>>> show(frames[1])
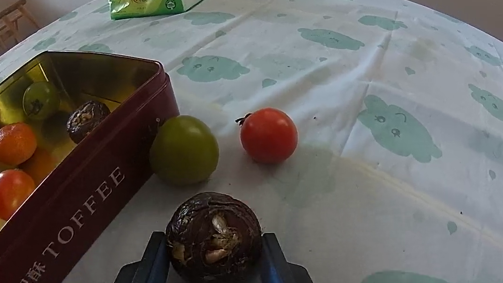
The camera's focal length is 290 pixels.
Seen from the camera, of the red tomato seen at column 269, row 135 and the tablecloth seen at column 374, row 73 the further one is the tablecloth.
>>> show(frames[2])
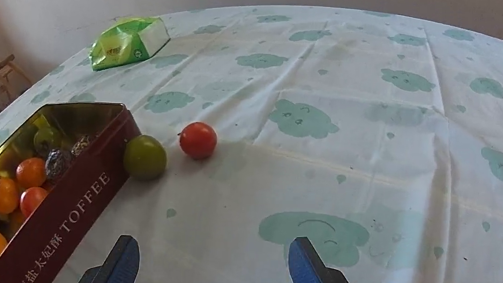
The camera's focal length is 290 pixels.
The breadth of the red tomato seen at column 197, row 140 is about 3.1 cm.
